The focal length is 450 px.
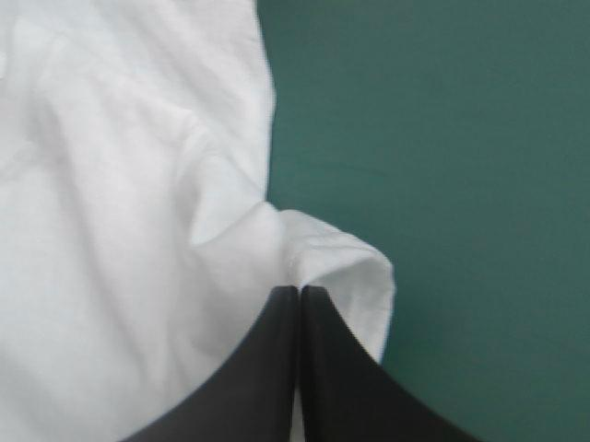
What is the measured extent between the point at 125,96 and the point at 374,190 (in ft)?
0.411

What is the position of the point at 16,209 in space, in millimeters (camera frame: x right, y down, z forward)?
(-130, 5, 216)

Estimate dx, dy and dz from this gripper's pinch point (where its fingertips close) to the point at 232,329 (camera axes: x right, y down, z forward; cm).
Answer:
(-2.6, 2.0, 5.9)

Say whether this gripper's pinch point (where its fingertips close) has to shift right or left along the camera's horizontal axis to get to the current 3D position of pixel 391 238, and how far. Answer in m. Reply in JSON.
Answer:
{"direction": "right", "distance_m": 0.042}

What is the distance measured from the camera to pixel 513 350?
0.635ft

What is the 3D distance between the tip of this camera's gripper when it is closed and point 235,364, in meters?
0.043

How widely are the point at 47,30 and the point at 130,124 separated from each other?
0.204 feet

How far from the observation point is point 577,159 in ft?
0.658

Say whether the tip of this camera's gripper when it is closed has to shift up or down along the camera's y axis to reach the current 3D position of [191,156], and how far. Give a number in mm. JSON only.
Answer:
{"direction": "up", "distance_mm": 52}

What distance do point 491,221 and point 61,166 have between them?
19.7cm

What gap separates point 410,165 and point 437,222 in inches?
1.11

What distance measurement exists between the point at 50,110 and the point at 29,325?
0.324 ft

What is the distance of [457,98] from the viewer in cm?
20.8

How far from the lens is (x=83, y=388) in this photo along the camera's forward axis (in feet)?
0.658

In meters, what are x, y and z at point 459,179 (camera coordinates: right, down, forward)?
(0.074, -0.009, 0.204)

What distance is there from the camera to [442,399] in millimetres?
193

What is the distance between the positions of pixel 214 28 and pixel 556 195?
0.571 feet

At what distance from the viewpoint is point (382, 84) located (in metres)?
0.212

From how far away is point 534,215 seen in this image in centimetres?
19.9

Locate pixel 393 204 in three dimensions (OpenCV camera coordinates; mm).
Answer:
(45, 2, 205)

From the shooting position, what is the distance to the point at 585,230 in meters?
0.197

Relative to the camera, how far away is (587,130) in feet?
0.661
